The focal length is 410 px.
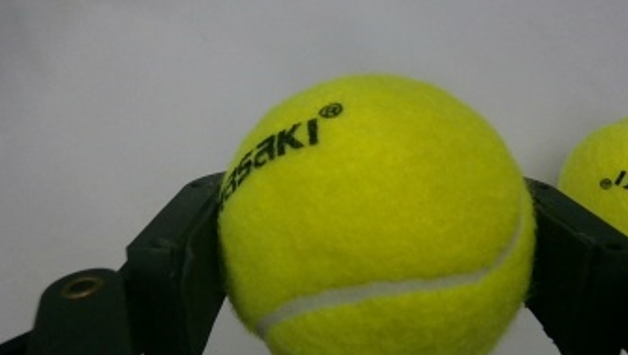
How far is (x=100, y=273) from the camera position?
0.223 feet

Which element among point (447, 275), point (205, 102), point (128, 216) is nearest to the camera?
point (447, 275)

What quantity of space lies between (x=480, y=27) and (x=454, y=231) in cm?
21.0

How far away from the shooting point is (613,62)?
0.729 feet

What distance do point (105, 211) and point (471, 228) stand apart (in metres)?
0.186

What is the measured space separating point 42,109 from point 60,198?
0.053 m

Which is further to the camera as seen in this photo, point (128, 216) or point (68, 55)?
point (68, 55)

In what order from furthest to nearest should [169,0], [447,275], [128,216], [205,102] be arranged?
[169,0]
[205,102]
[128,216]
[447,275]

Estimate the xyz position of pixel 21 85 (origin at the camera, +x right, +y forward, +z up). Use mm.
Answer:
(-158, 225, 50)

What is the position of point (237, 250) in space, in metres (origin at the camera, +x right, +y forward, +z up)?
(-0.014, 0.075, -0.013)

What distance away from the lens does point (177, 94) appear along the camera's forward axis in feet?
0.727

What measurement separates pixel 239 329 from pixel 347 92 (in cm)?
13.9

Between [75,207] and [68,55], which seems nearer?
[75,207]

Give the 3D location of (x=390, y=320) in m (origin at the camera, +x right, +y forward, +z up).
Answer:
(0.012, 0.061, -0.022)

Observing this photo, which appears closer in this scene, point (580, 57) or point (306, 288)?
point (306, 288)

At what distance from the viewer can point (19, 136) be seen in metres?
0.215

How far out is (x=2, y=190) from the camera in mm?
205

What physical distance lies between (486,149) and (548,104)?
177 millimetres

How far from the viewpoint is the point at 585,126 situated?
8.23 inches

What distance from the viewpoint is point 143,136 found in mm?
213

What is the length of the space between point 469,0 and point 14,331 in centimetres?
28.9

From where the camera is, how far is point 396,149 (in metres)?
0.065

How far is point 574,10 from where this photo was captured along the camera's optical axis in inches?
9.26
